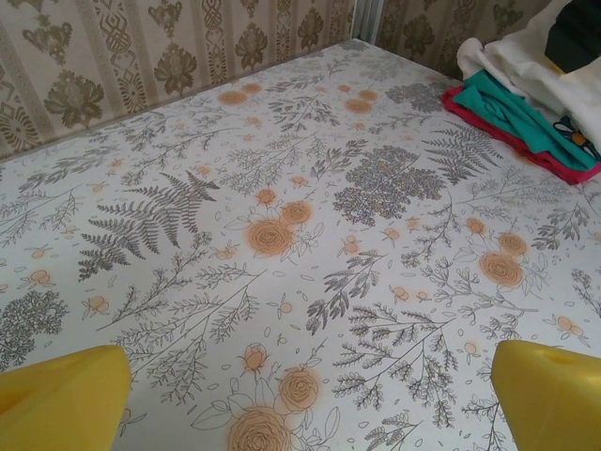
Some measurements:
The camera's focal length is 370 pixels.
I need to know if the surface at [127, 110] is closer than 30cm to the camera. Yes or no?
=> No.
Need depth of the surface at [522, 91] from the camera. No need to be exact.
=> 47cm from the camera.
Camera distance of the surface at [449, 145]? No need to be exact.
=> Looks like 48cm.
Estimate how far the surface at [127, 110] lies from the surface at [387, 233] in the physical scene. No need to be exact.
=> Roughly 39cm in a straight line.
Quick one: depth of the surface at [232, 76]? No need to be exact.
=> Estimated at 60cm.
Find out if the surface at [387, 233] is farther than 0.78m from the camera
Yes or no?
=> No.
